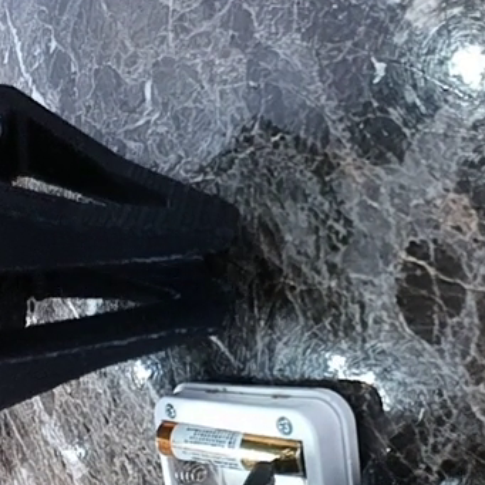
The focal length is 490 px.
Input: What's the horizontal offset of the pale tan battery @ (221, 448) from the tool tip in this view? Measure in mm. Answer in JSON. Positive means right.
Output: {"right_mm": -22}
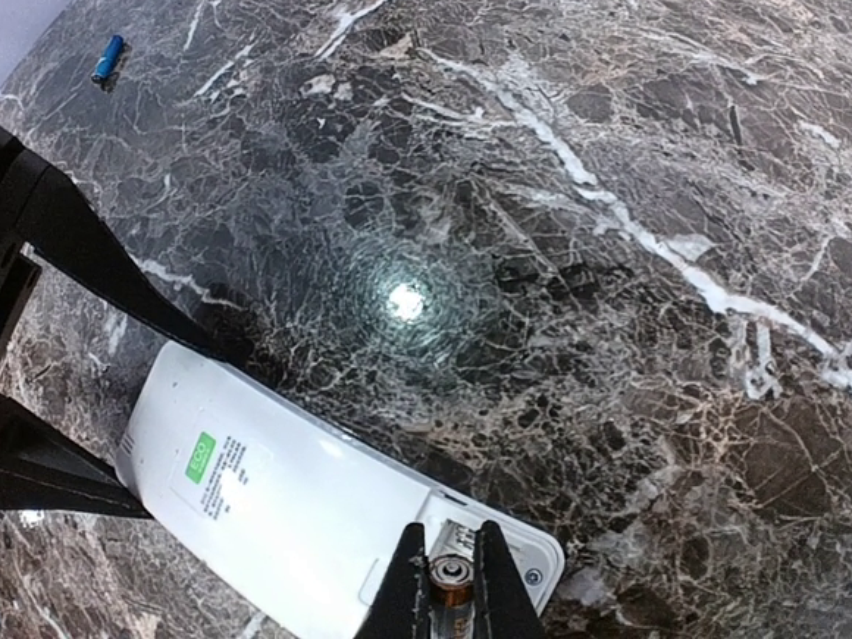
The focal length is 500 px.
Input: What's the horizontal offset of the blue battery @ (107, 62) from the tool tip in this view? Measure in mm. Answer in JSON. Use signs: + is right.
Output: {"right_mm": -232}
